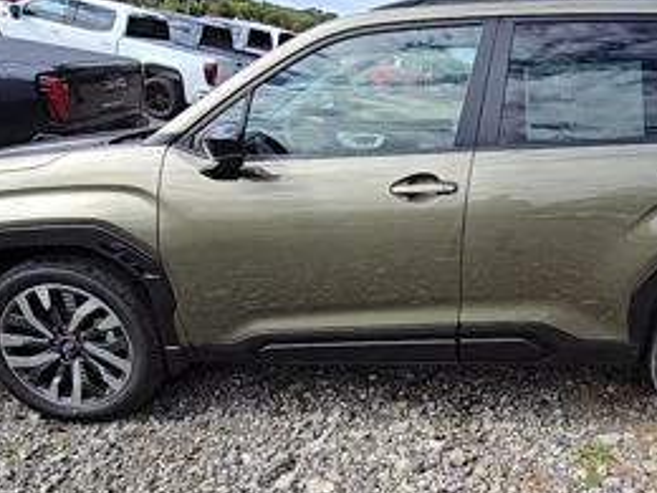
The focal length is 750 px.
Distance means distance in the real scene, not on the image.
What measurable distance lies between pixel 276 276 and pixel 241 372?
0.89 metres

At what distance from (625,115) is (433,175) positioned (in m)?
0.79

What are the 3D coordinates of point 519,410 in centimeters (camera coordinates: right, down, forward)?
(86, 74, 325)

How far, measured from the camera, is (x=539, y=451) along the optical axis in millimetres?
2953

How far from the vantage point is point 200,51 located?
484 inches

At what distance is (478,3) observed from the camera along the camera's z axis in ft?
9.97

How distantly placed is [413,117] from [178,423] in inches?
64.5

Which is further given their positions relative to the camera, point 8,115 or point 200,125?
point 8,115

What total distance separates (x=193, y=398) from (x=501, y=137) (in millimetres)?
1819

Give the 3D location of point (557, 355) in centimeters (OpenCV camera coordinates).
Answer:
(95, 45, 297)

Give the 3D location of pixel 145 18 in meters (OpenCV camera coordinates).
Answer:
(-2.70, -3.49, 12.85)

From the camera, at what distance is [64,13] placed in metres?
13.3

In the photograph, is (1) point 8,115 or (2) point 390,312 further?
(1) point 8,115

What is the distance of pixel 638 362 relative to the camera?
9.76 feet

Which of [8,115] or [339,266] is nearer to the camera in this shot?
[339,266]

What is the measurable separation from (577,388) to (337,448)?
119cm

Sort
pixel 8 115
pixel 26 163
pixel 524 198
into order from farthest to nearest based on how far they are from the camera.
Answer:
1. pixel 8 115
2. pixel 26 163
3. pixel 524 198

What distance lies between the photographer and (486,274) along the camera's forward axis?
9.52ft

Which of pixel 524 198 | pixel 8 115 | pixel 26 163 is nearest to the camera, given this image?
pixel 524 198

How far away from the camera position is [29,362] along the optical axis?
342 centimetres

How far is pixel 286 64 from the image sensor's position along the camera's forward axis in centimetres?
309

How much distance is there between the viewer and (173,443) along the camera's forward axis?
3.22 metres

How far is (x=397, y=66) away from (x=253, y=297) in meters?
1.07
